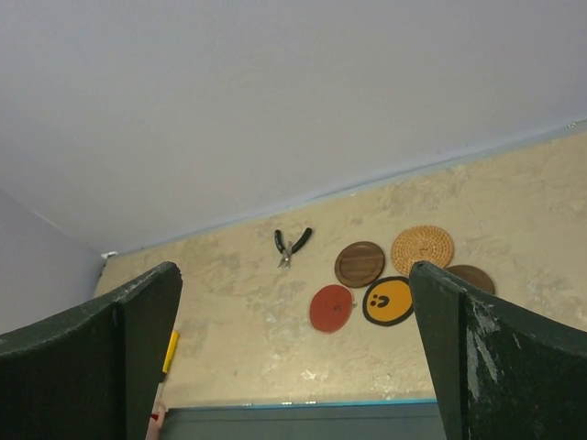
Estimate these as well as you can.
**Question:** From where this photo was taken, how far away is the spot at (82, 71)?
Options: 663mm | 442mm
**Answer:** 663mm

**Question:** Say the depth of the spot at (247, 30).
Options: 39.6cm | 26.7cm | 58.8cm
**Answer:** 58.8cm

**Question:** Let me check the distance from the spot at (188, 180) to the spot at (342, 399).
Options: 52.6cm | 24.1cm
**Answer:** 52.6cm

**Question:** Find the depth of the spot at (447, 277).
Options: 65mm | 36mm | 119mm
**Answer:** 119mm

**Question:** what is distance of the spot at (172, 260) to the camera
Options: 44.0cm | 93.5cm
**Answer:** 93.5cm

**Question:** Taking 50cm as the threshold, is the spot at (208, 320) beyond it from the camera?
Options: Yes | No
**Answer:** Yes

